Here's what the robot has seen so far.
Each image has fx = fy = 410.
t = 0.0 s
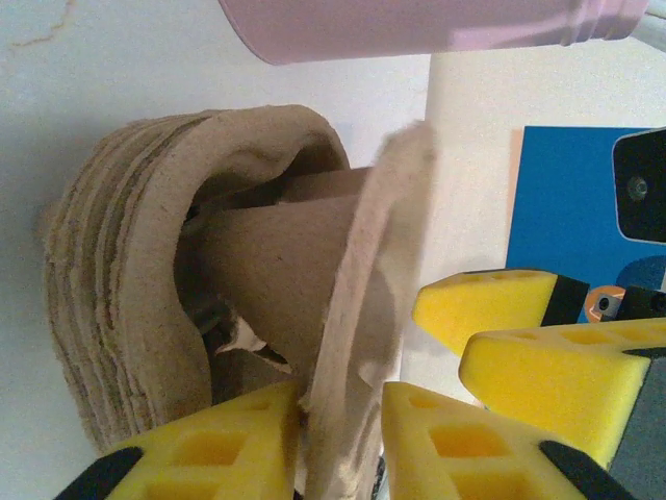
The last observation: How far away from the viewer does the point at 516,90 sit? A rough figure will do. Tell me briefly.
About 55 centimetres.
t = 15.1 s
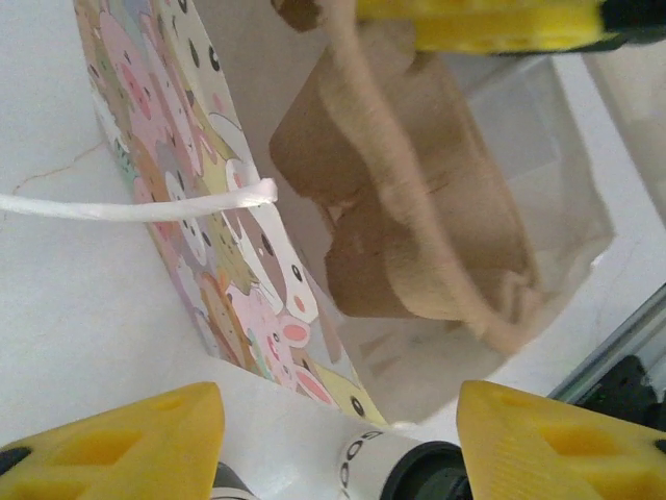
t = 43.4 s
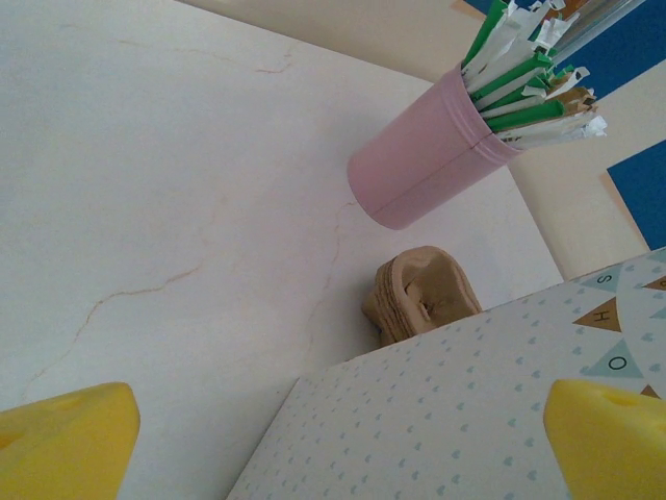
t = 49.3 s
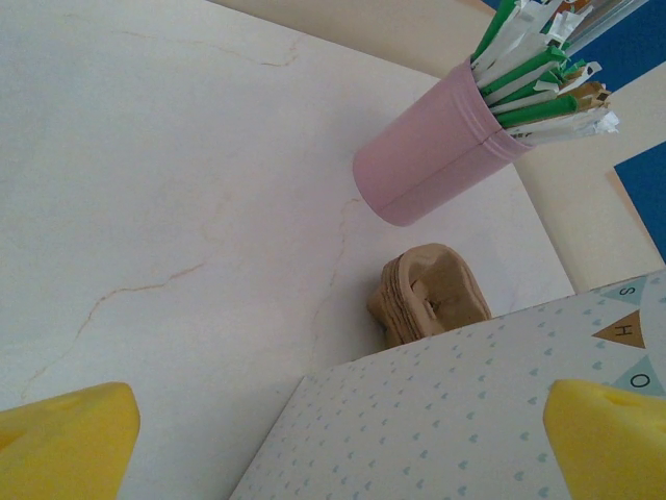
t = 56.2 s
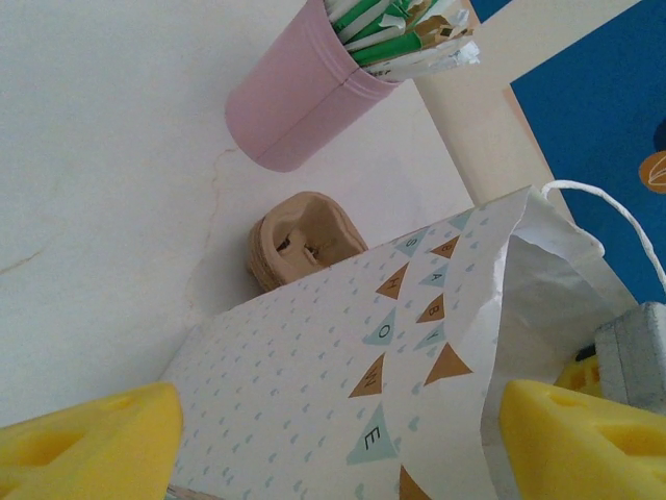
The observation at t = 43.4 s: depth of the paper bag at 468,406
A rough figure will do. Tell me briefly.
Maybe 16 centimetres.
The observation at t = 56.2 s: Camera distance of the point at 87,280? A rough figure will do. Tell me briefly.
About 28 centimetres.
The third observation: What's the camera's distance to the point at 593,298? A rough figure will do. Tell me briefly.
About 16 centimetres from the camera.
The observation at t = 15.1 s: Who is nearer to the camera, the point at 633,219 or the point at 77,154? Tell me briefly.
The point at 77,154, it seems.
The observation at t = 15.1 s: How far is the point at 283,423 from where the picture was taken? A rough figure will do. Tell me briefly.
Somewhere near 35 centimetres.
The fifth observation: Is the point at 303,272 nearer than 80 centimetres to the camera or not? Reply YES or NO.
YES
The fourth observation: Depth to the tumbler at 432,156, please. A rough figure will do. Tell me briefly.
Roughly 38 centimetres.
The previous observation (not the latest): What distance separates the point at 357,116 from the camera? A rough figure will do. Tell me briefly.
50 centimetres from the camera.
